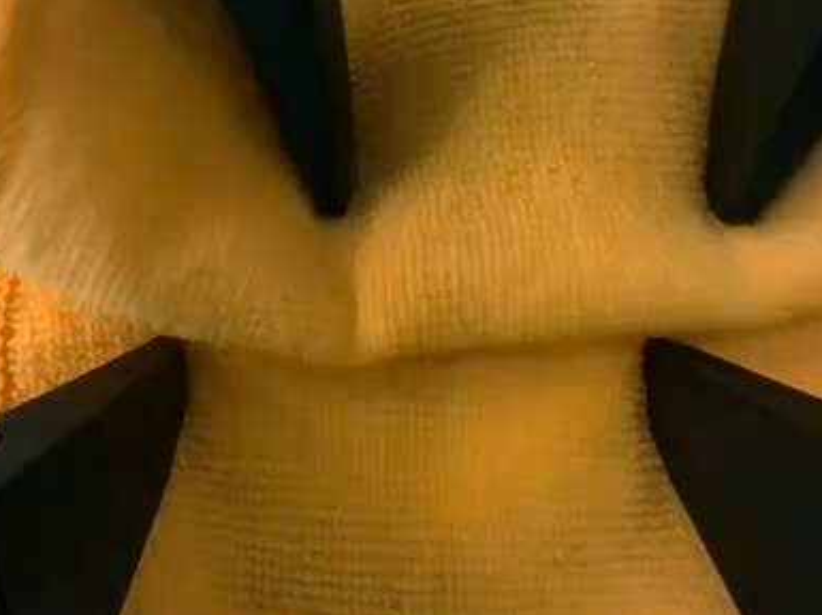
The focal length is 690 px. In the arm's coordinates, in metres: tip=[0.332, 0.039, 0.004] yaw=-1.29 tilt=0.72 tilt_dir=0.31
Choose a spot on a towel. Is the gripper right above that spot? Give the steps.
Towel: pixel (421, 483)
Going straight down, the gripper lands at: (417, 369)
Offset right in the image ≈ 0.000 m
Offset up in the image ≈ -0.018 m
Image right, in the arm's axes = (cos(yaw), sin(yaw)) = (cos(-1.29), sin(-1.29)) = (0.277, -0.961)
Image up, in the arm's axes = (-sin(yaw), cos(yaw)) = (0.961, 0.277)
Move = offset right × image right + offset up × image up = 0.000 × (0.277, -0.961) + (-0.018) × (0.961, 0.277) = (-0.017, -0.005) m
Goal = tip + move = (0.332, 0.039) + (-0.017, -0.005) = (0.315, 0.034) m
Length of the move = √((-0.017)² + (-0.005)²) = 0.018 m
Lined up (within 0.02 m)? 0.018 < 0.02, so yes
